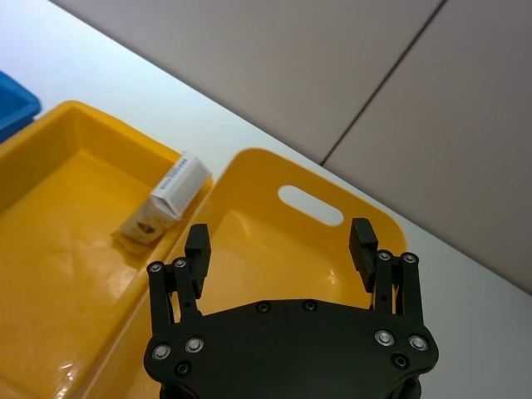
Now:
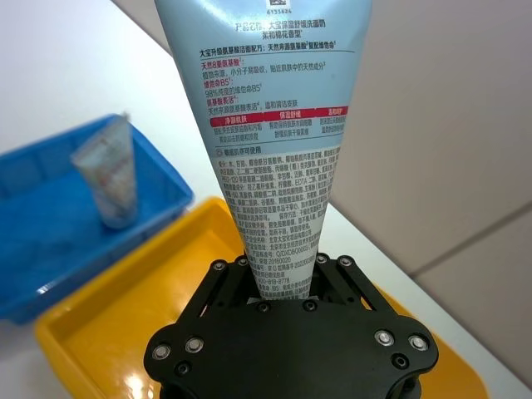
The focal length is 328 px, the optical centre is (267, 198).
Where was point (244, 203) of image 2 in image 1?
moved
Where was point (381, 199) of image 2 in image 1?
[272, 81]
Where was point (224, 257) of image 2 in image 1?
[105, 173]
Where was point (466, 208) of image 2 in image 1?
[354, 60]
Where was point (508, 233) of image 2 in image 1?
[396, 77]
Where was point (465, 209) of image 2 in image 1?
[353, 63]
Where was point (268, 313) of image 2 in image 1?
on the gripper
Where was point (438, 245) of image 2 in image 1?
[337, 117]
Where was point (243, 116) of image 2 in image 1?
moved
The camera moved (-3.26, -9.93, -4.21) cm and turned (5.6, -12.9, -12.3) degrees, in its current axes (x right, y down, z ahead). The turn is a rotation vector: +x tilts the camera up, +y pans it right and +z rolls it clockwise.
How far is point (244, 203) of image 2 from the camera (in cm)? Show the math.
Match in image 1: it moved, so can't triangulate
Estimated depth ≈ 11.3 cm
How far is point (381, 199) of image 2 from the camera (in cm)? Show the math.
Match in image 1: (272, 81)
Lens distortion: small
Corrected for the turn = (272, 81) rotated by (-5.6, 12.9, 12.3) degrees = (368, 124)
Parallax in y = 124 - 199 = -75 px
Pixels from centre = 124 - 198 = -74 px
Depth = (focal length · move down - pixels from centre · move ahead) / parallax = (328 · (-9.93) - (-74) · (-4.21)) / (-75) = (-3257.04 - 311.54) / (-75) = -3568.58 / (-75) = 47.6 cm
